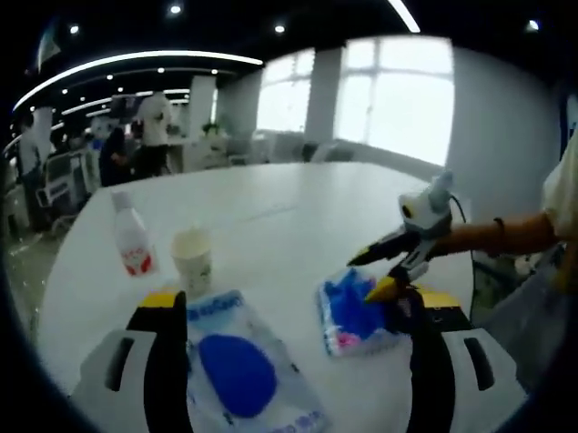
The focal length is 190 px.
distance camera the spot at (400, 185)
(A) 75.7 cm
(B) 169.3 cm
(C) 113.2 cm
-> (C)
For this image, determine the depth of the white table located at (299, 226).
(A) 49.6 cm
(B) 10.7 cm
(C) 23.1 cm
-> (A)
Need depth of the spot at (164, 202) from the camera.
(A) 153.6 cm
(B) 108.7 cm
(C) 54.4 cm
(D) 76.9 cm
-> (C)
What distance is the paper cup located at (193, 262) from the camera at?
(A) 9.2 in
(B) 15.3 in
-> (A)
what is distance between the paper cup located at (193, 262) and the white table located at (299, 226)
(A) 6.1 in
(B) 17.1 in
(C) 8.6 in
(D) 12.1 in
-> (D)
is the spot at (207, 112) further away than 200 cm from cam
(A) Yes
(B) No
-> (A)
